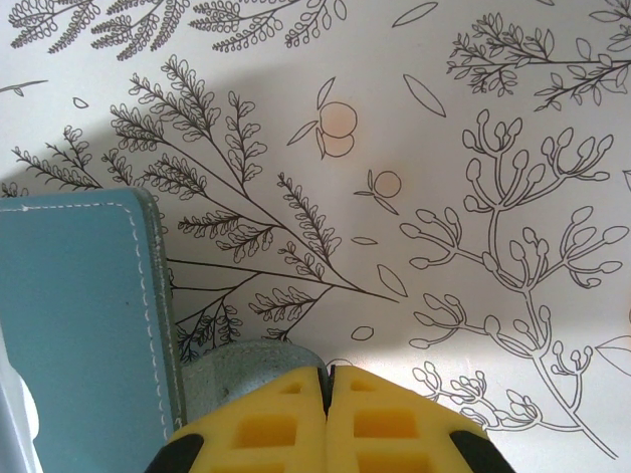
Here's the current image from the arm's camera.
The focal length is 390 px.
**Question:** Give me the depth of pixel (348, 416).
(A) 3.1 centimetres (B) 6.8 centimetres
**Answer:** (B) 6.8 centimetres

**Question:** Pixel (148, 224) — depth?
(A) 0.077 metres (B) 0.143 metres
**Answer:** (A) 0.077 metres

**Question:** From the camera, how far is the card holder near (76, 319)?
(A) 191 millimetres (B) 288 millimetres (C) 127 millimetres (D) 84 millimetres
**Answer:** (D) 84 millimetres

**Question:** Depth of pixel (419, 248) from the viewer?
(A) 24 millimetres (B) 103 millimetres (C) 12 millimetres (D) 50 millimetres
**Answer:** (B) 103 millimetres

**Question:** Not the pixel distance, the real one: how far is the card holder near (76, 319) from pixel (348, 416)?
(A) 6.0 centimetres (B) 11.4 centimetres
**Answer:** (A) 6.0 centimetres

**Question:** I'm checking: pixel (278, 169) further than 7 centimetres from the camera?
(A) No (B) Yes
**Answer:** (B) Yes

